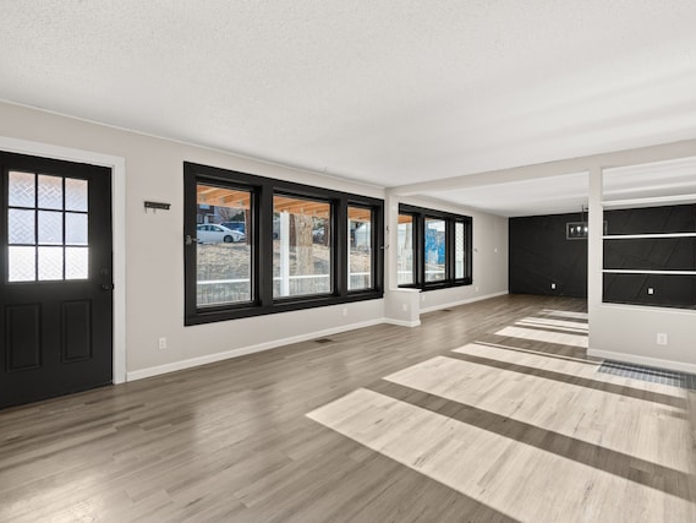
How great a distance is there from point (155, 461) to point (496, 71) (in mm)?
3311

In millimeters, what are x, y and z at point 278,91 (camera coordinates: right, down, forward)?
(-530, -1285, 2765)

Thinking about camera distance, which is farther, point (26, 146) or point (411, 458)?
point (26, 146)

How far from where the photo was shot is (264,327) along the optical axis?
16.0 feet

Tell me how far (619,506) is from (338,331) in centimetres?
433

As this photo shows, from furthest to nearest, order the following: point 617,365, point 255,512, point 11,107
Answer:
point 617,365
point 11,107
point 255,512

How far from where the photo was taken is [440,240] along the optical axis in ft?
29.6

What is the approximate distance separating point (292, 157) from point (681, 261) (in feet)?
30.4

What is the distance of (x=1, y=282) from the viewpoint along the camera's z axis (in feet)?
9.57

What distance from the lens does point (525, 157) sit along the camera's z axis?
4637 mm

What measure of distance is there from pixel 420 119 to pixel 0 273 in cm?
377

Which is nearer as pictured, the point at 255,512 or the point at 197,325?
the point at 255,512

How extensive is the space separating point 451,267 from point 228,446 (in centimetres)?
763

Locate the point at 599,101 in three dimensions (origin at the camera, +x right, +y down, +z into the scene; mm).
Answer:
(2004, -1277, 2992)

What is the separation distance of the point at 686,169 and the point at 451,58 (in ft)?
16.2

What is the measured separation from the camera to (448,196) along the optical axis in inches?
305

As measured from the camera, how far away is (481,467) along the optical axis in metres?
2.19

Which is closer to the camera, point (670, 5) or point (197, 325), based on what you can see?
point (670, 5)

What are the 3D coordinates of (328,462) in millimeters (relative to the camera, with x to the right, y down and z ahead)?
(-121, 1214, 2224)

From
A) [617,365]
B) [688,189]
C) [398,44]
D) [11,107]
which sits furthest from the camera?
[688,189]

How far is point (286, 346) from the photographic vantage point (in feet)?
16.6

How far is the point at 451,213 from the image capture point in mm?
8882

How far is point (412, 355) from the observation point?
182 inches
